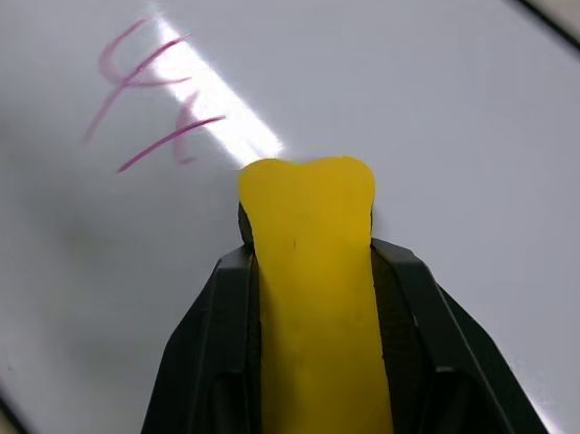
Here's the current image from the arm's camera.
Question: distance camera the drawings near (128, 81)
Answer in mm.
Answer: About 130 mm.

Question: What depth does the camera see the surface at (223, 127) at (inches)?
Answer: It's about 5.1 in away.

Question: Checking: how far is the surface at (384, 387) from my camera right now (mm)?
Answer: The camera is 81 mm from the surface at (384, 387).

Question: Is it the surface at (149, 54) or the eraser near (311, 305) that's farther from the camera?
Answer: The farther one is the surface at (149, 54).

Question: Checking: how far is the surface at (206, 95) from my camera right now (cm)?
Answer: Depth: 13.1 cm.

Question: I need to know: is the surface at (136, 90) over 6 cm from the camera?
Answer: Yes.

